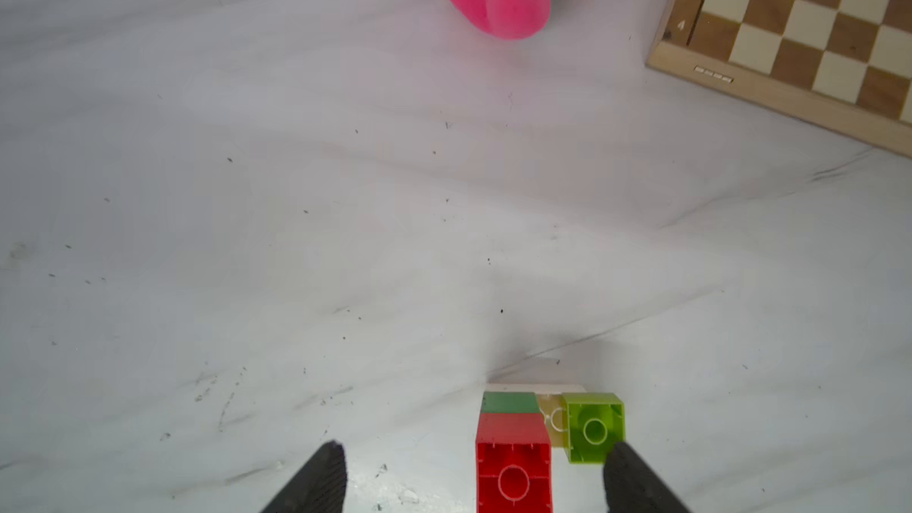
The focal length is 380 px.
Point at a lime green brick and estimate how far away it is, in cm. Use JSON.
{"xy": [594, 410], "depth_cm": 21.4}
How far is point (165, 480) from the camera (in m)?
0.27
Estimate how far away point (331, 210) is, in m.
0.28
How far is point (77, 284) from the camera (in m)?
0.29
